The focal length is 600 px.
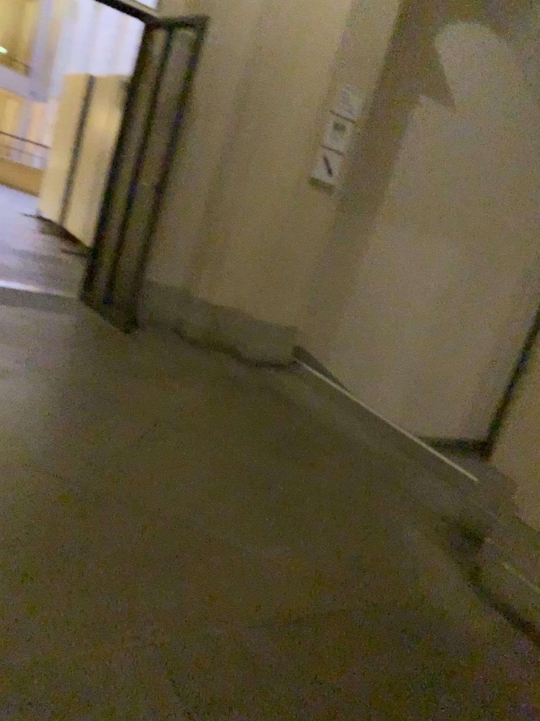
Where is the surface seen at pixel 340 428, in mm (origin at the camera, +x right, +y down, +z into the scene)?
(435, 460, 3693)

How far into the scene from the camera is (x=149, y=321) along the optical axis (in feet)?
15.2

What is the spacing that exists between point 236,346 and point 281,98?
5.79 ft

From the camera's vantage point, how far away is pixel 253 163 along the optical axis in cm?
429

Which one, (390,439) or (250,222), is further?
(250,222)

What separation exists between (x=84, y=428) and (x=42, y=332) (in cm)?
134

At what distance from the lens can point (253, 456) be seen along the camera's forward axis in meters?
2.90

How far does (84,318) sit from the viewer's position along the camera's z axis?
4363mm

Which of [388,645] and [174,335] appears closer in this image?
[388,645]

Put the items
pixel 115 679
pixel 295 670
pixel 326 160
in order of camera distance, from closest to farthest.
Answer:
1. pixel 115 679
2. pixel 295 670
3. pixel 326 160

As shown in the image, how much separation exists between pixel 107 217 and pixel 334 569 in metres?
3.60

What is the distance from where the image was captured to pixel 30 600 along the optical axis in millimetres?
1581

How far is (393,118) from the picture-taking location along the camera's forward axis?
488cm

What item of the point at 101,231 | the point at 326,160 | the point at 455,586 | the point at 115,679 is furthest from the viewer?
the point at 101,231

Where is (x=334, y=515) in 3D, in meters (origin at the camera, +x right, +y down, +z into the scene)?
(0.28, 0.69, 2.55)

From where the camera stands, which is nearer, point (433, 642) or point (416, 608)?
point (433, 642)

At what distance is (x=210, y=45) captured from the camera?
4289mm

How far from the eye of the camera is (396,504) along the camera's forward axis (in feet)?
9.32

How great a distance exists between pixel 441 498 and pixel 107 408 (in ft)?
5.57

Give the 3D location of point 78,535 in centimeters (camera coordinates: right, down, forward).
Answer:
(-60, 57, 189)

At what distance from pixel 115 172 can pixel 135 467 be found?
3033 millimetres

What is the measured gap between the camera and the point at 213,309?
177 inches

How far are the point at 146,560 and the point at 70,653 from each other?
437mm
